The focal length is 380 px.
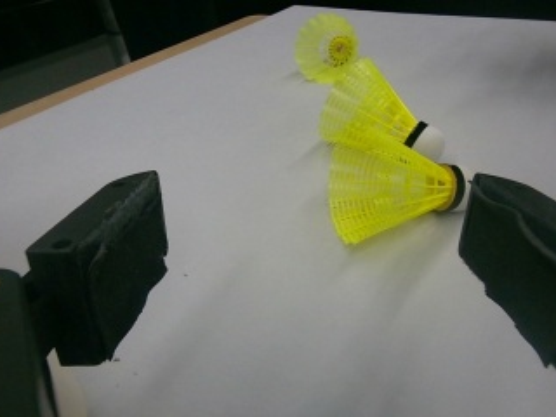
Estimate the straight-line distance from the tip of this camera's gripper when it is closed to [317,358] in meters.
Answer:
0.071

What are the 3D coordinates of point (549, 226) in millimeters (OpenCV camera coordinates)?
(52, 3, 70)

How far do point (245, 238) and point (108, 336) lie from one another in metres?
0.143

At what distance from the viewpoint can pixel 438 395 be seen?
0.459 feet

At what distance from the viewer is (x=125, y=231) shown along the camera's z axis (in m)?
0.080

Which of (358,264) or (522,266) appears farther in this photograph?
(358,264)

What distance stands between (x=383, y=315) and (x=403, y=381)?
3.1 cm

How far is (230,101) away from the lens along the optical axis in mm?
368

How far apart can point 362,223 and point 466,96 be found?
21.2 centimetres

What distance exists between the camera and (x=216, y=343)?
16.6cm

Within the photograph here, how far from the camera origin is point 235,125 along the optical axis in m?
0.326

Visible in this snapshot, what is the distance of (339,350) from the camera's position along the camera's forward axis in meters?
0.158

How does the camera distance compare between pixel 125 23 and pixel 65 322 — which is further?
pixel 125 23

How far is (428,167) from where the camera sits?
20.2 cm

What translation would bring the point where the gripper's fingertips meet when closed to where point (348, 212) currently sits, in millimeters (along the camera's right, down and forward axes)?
(26, -4, 99)

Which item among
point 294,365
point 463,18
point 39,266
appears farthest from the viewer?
point 463,18

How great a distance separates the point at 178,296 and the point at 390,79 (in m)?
0.308

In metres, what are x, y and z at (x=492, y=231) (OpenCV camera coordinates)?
(0.049, 0.005, 0.084)

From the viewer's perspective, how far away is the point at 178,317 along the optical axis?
7.01 inches

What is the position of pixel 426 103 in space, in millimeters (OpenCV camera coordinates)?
(132, -93, 331)

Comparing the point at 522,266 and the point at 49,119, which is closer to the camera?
the point at 522,266

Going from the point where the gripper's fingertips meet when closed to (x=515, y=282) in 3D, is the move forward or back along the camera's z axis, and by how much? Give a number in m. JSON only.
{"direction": "back", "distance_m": 0.034}

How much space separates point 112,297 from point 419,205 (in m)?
0.169

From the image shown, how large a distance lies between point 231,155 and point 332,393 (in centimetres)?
19.1

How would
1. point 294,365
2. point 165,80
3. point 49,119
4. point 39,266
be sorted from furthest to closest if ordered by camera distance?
point 165,80
point 49,119
point 294,365
point 39,266

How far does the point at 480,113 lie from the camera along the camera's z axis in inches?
12.21

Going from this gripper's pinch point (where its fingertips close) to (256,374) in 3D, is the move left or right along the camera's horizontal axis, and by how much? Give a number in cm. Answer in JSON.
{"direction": "left", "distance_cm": 2.2}
